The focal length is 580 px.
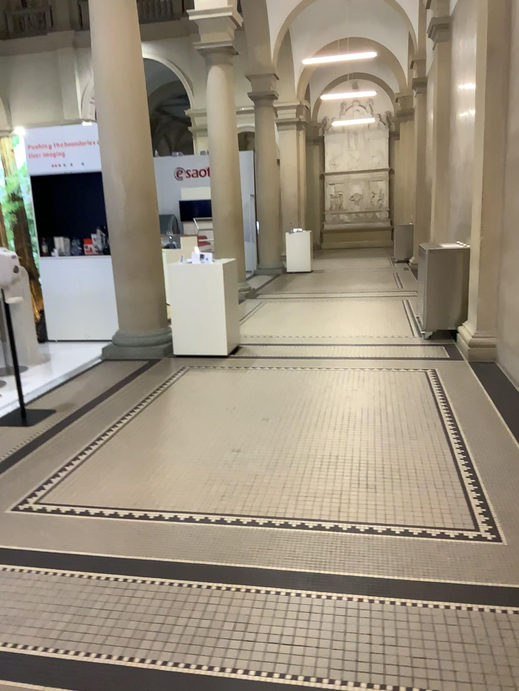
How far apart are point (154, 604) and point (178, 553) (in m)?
0.35

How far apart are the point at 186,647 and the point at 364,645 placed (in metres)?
0.62

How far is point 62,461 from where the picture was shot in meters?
3.62

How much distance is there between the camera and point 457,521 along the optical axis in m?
2.72

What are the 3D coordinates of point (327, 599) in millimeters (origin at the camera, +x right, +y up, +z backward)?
(265, -1009, -2227)

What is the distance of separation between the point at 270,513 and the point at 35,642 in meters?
1.21

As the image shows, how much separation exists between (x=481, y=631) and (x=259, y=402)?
8.82ft

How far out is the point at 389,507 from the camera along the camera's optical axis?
114 inches

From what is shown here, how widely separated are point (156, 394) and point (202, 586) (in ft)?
8.73

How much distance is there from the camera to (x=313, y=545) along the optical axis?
260cm

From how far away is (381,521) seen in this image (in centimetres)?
277

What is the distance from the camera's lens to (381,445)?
144 inches

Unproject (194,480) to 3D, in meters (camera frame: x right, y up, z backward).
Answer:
(-0.36, -0.81, -3.29)

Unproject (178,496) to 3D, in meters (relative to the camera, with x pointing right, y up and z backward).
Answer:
(-0.43, -0.86, -3.11)

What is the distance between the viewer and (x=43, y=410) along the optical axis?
4547mm

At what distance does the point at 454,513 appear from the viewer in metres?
2.80

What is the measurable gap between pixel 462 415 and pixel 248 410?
154 centimetres

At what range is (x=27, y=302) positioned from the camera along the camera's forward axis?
447cm
